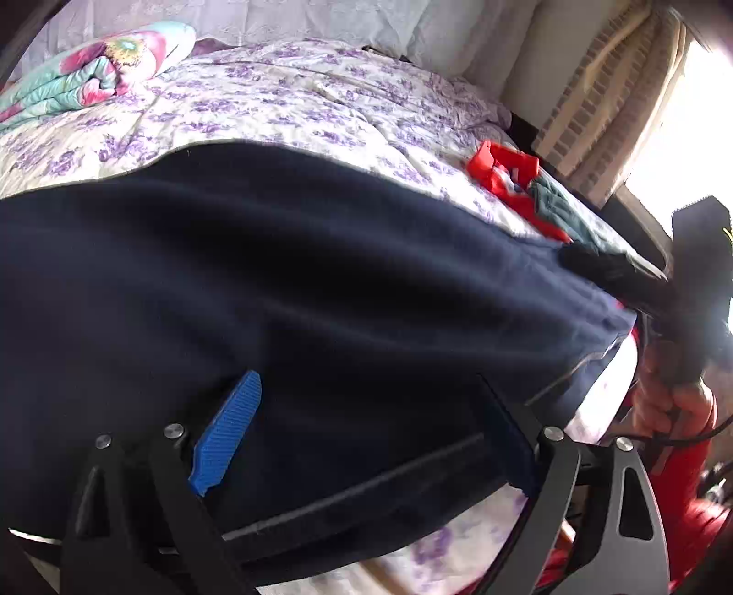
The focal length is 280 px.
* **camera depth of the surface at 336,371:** 113mm
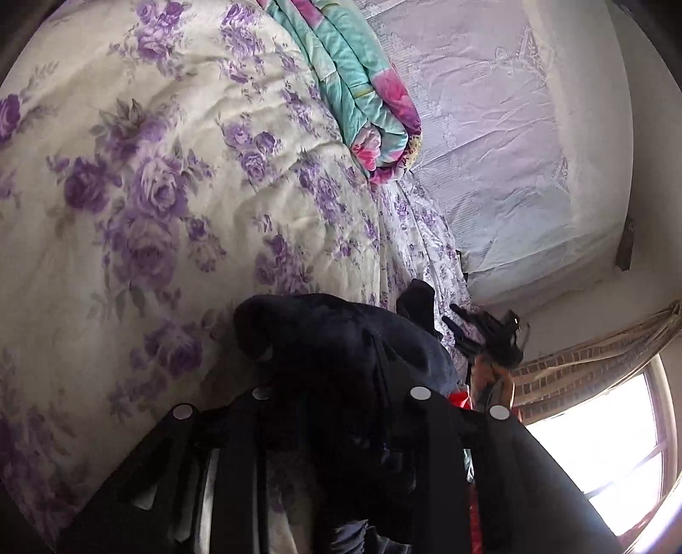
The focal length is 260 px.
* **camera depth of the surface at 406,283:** 488mm
